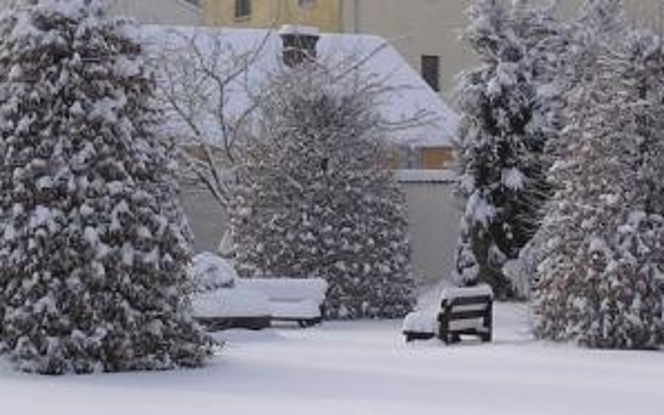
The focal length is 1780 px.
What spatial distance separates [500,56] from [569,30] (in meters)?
1.25

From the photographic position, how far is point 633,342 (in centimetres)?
1872

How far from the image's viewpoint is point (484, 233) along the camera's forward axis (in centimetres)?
2978

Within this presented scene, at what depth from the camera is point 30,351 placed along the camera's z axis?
1602 cm

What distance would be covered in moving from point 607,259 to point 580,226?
20.7 inches

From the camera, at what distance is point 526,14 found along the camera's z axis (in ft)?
98.0

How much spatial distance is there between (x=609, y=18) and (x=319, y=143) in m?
4.54

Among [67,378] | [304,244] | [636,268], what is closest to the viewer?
[67,378]

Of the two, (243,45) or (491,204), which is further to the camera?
(243,45)

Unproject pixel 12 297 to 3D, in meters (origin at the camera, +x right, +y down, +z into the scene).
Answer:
(-2.91, 0.82, 16.19)

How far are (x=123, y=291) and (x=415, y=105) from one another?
27.8m

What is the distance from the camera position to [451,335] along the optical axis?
2024cm

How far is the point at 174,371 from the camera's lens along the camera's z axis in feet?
54.1

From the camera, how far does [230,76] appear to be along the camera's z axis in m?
32.8

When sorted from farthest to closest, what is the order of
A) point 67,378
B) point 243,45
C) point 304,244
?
point 243,45 > point 304,244 > point 67,378

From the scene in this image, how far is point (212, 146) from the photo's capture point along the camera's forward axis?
109 ft

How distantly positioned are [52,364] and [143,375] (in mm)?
826

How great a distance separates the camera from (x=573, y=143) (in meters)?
19.6

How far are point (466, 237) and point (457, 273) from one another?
64 cm

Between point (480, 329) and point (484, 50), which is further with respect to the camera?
point (484, 50)

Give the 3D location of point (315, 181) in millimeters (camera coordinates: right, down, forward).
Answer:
(-242, -372, 25875)

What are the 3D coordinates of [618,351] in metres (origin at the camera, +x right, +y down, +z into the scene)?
(2.97, 1.49, 18.53)

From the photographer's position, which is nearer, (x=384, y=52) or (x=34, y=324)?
(x=34, y=324)
